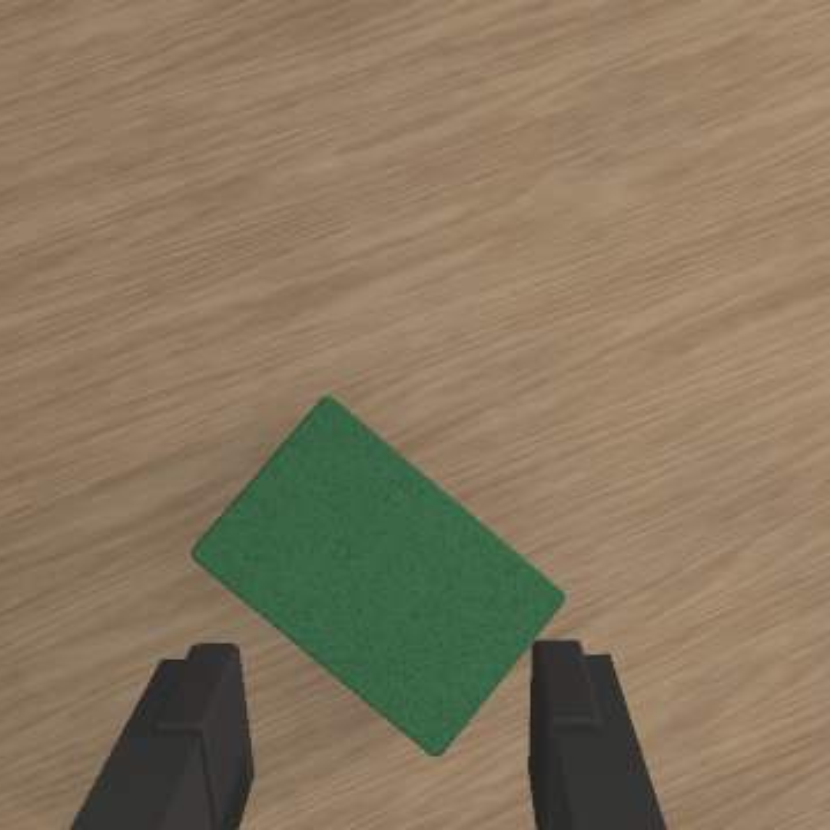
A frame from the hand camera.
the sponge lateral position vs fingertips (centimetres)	left 1.4
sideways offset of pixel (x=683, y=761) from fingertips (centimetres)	right 9.7
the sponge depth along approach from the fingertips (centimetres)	13.8
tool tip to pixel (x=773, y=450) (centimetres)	24.2
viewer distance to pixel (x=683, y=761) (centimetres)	28.8
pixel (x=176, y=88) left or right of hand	left
